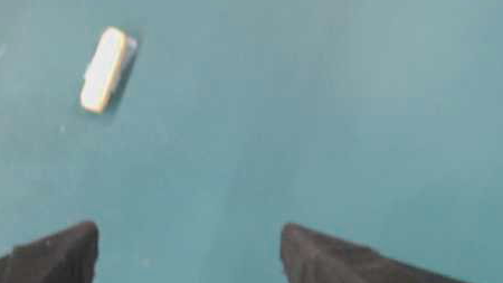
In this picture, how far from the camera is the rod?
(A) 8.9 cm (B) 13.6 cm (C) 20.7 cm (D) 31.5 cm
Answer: (C) 20.7 cm
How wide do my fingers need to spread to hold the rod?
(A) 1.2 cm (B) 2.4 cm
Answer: (A) 1.2 cm
